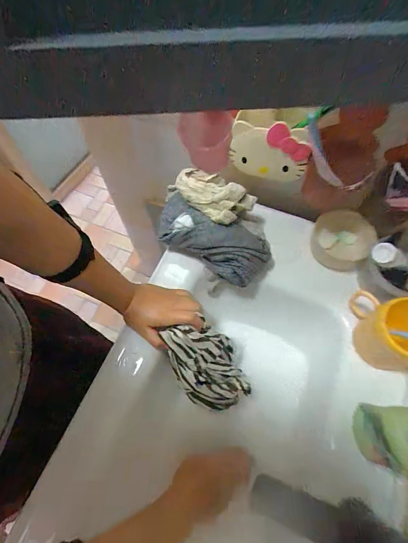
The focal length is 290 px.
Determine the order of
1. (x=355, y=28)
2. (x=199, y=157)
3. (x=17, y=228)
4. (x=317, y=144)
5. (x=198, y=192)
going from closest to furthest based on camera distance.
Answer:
(x=355, y=28) < (x=17, y=228) < (x=317, y=144) < (x=198, y=192) < (x=199, y=157)

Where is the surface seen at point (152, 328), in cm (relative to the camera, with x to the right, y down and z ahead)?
(-8.3, 9.3, 47.7)

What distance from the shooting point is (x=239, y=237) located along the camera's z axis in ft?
1.60

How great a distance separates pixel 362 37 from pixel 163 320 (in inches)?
16.15

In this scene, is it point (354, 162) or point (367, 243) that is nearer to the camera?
point (354, 162)

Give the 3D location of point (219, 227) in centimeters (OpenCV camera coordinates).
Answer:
(2.6, -7.2, 48.3)

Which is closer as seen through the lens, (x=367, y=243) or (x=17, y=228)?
(x=17, y=228)

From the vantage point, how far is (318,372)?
538 millimetres

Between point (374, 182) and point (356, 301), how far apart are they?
199 mm

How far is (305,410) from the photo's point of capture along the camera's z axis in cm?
52.8

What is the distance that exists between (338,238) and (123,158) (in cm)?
50.6

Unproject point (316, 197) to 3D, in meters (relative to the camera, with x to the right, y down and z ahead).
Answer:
(0.200, -0.133, 0.520)

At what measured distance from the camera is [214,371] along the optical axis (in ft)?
1.62

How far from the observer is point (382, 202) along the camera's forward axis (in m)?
0.50

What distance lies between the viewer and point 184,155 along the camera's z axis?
0.56 meters

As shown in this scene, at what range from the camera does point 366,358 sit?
0.49 metres

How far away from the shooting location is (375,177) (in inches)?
18.34

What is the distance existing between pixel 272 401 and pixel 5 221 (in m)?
0.52

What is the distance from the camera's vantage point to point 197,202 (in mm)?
496

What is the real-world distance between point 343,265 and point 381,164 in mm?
173

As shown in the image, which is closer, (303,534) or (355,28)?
(355,28)

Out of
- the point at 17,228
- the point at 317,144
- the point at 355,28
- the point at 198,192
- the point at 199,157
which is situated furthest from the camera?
the point at 199,157

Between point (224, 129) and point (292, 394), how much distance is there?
482mm
